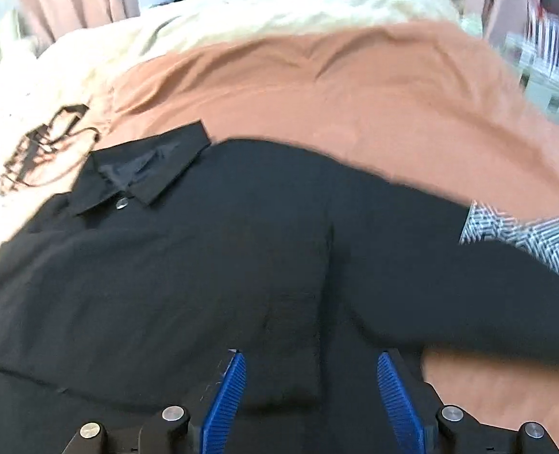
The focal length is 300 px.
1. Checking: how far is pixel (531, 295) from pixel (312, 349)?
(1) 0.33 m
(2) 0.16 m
(2) 0.16 m
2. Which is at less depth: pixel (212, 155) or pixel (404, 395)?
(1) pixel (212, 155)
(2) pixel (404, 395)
(2) pixel (404, 395)
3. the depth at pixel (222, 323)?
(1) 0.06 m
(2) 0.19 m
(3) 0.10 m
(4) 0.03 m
(2) 0.19 m
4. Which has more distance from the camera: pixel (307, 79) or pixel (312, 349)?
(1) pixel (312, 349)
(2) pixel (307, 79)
(2) pixel (307, 79)
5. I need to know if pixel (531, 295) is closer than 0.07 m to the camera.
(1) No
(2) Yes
(1) No
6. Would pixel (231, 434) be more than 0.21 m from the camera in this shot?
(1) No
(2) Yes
(1) No
